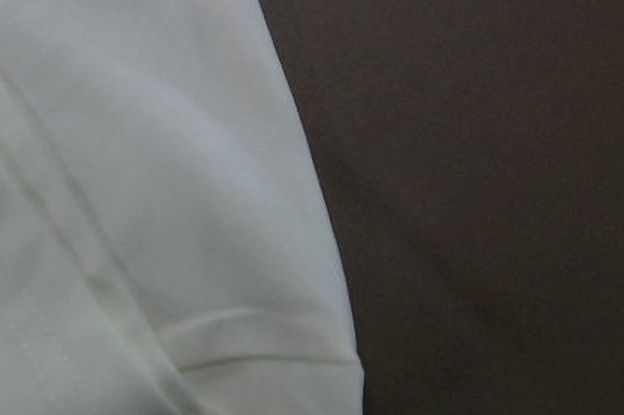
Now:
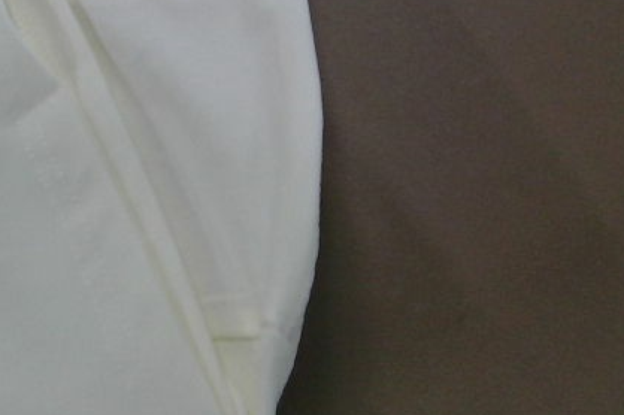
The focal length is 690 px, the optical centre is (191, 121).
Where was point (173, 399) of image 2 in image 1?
out of view
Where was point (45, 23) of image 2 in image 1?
out of view
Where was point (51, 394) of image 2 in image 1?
out of view
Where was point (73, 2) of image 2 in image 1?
out of view
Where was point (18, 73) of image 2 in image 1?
out of view
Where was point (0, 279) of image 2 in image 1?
out of view
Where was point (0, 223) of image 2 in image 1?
out of view
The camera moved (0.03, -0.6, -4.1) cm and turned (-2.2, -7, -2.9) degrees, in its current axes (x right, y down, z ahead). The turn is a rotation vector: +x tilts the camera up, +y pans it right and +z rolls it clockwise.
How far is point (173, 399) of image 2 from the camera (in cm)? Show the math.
In image 1: out of view, so can't triangulate
Estimated depth ≈ 19.9 cm
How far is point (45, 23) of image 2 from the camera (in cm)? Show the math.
In image 1: out of view, so can't triangulate
Estimated depth ≈ 22.8 cm
